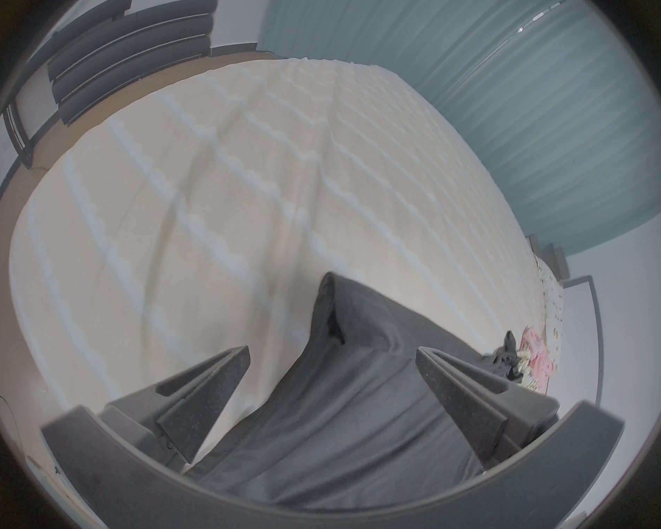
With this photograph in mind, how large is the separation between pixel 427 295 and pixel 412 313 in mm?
42

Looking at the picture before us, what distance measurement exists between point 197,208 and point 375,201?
20.4cm

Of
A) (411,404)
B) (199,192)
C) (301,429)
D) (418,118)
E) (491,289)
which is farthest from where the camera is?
(418,118)

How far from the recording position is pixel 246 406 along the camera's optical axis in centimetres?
11.2

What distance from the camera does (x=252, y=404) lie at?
0.373 ft

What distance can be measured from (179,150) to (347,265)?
0.219 meters

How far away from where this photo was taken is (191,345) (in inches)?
4.28

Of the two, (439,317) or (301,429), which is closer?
(301,429)

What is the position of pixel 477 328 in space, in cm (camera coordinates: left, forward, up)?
(-26.9, 26.5, -11.7)

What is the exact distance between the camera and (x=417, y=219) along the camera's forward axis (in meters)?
0.257

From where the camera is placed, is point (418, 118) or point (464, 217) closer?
point (464, 217)

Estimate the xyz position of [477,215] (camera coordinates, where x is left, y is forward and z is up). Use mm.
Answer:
(-405, 404, 134)

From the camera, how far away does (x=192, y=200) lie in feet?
0.443

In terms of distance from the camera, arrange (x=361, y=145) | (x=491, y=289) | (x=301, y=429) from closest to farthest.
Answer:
(x=301, y=429) < (x=361, y=145) < (x=491, y=289)

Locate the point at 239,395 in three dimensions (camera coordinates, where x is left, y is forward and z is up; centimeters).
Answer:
(7.0, 11.2, -10.1)

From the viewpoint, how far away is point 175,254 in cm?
12.0

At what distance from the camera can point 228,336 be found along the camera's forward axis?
0.123 meters

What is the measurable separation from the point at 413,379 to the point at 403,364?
0.026 meters

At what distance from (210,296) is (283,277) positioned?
2.45 inches

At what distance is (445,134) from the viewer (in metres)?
0.548

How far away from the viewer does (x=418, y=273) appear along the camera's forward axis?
22.6 cm

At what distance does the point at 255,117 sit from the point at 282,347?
27.7 cm

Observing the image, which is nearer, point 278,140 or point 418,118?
point 278,140
